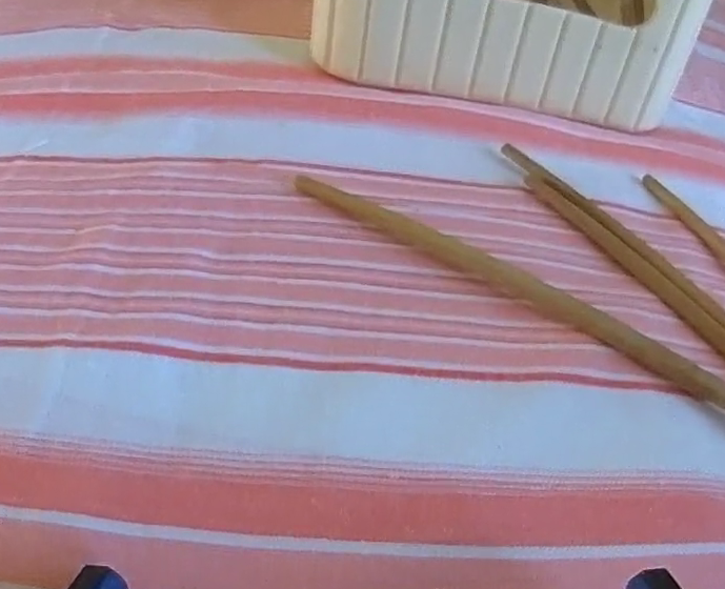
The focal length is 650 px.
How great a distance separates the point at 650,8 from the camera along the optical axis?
220 mm

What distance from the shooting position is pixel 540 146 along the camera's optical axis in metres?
0.236

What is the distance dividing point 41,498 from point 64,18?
261 mm

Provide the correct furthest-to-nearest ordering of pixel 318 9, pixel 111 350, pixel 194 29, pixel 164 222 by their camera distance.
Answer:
pixel 194 29 → pixel 318 9 → pixel 164 222 → pixel 111 350

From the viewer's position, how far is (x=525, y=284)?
179 millimetres

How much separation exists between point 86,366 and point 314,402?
0.183ft

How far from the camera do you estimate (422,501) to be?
0.131 metres

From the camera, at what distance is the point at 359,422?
0.143 metres

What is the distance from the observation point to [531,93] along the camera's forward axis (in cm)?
25.2

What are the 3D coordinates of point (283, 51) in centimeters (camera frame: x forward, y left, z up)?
(27.0, 3.4, 10.8)

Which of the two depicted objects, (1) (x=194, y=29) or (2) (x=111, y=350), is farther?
(1) (x=194, y=29)

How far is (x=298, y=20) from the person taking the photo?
0.297 meters

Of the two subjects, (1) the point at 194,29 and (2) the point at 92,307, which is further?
(1) the point at 194,29

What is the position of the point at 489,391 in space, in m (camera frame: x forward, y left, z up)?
(0.153, -0.031, -0.023)

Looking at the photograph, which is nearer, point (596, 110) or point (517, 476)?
point (517, 476)

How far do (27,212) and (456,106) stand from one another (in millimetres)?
160

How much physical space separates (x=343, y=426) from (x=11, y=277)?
0.339ft

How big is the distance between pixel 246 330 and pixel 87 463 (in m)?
0.051

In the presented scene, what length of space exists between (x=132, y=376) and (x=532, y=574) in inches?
3.96

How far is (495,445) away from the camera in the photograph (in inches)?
5.61

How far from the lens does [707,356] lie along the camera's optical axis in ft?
0.568

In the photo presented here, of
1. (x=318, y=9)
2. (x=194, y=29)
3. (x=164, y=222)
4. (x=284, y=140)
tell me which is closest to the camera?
(x=164, y=222)

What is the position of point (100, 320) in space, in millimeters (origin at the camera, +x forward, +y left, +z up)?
(156, 67, -5)
